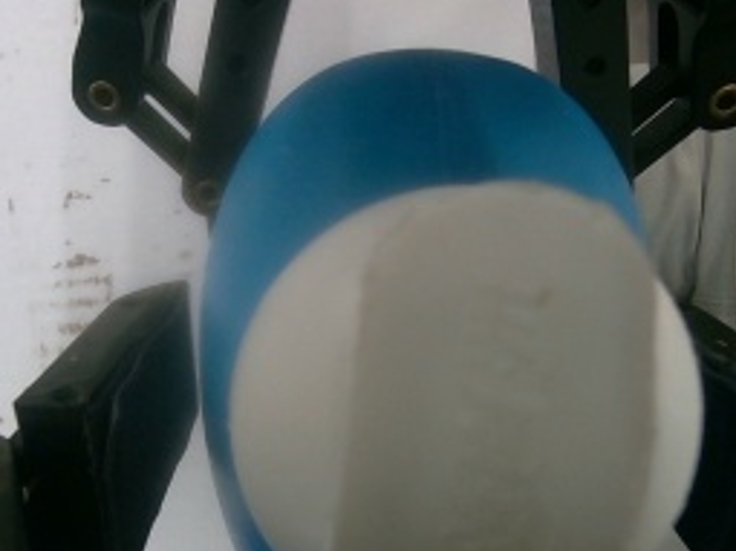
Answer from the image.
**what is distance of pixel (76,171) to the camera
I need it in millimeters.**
Roughly 322mm

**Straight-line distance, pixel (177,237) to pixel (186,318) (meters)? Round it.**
Roughly 0.21m

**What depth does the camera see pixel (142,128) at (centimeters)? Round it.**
Roughly 9cm

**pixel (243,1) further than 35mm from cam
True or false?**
True

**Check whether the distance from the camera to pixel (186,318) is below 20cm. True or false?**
True

